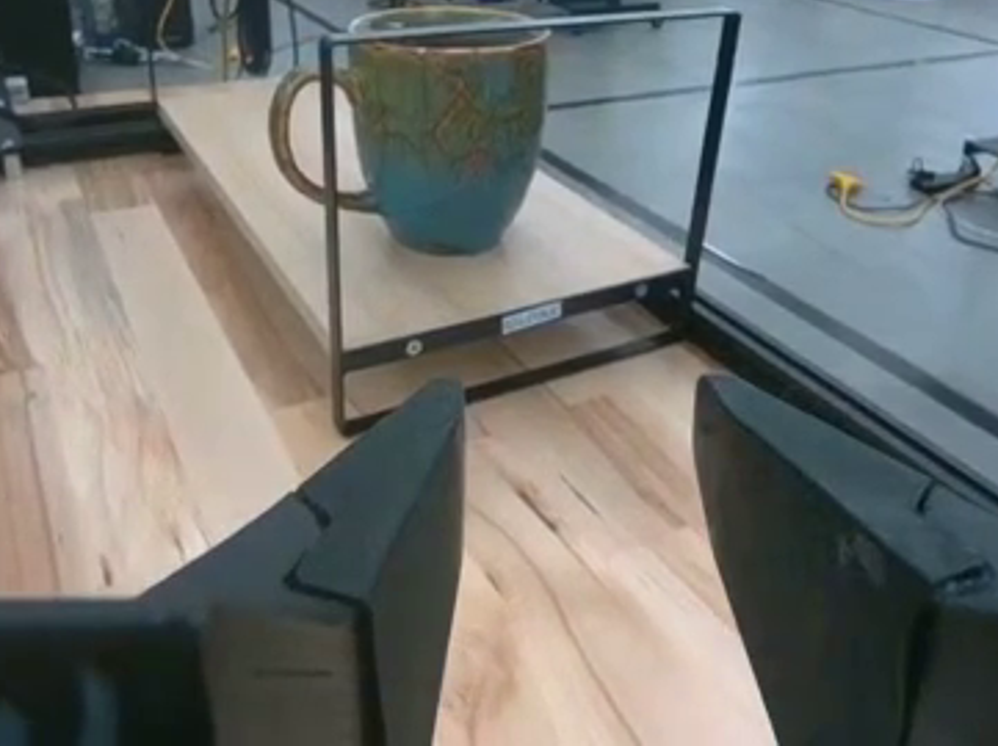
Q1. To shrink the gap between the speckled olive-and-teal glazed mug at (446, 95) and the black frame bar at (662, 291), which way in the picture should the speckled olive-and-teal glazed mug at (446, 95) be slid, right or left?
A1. right

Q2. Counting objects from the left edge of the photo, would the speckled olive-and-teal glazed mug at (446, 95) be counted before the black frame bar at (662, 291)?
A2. yes

